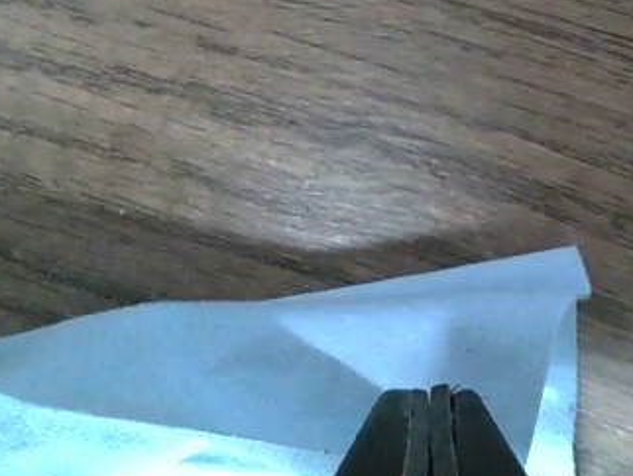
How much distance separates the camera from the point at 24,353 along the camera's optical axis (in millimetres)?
143

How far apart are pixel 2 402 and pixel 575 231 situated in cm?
9.9

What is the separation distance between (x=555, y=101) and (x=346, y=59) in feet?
0.100

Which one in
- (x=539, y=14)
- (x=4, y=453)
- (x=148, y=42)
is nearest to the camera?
(x=539, y=14)

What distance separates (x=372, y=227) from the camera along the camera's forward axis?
0.117 meters

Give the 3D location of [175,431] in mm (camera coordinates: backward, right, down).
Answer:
(-133, -23, 31)

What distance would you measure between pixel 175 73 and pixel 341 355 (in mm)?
50

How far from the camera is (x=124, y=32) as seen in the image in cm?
12.1

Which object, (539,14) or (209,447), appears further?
(209,447)

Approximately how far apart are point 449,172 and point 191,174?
0.041 meters

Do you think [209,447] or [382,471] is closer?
[382,471]

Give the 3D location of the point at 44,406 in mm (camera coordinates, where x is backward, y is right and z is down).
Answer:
(-140, -46, 28)

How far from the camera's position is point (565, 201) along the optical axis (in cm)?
10.6

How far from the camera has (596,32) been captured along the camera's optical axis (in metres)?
0.097

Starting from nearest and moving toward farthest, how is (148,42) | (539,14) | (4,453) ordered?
(539,14) → (148,42) → (4,453)

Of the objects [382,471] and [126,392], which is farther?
[126,392]

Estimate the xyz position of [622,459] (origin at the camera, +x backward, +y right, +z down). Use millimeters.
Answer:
(-116, 47, 34)

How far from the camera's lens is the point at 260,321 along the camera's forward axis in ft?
0.408

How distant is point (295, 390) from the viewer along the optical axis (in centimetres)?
12.1

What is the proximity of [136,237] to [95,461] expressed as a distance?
0.133 feet

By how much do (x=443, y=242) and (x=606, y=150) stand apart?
28 mm

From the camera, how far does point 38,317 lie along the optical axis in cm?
14.4

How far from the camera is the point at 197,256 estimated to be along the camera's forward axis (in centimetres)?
12.9
